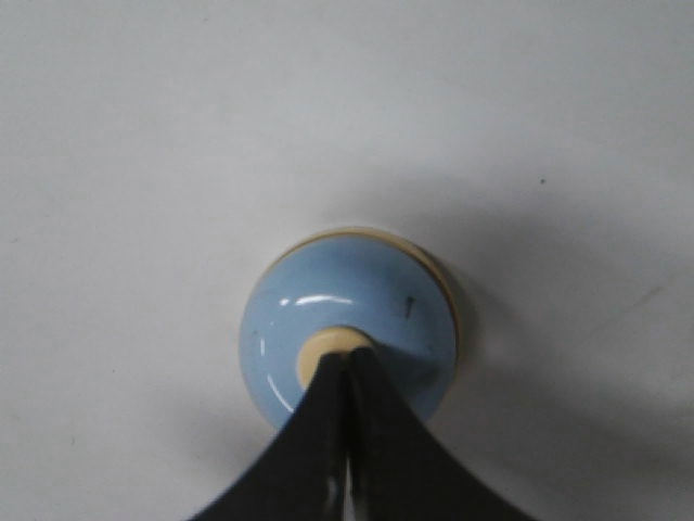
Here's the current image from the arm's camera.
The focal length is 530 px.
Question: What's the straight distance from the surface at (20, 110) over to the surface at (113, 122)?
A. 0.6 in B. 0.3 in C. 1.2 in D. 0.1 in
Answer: C. 1.2 in

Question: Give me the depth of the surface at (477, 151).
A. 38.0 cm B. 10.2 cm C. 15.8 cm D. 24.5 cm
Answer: C. 15.8 cm

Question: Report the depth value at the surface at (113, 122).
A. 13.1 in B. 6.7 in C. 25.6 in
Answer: B. 6.7 in

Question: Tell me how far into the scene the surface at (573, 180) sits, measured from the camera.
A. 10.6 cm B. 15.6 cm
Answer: B. 15.6 cm

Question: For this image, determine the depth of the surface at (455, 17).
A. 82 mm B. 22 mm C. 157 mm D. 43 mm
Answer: C. 157 mm

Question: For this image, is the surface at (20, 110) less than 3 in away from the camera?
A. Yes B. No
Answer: B. No

